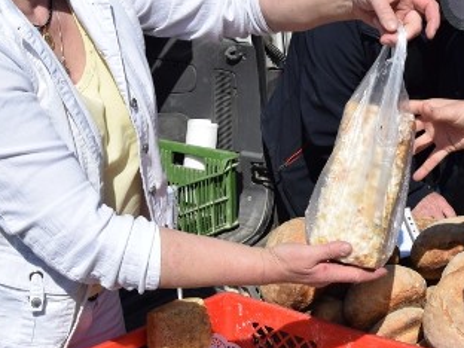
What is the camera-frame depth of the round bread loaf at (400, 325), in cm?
219.1
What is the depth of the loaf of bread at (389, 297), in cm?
219.7
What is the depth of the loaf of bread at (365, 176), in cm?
191.5
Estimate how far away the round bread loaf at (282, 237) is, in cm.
226.2
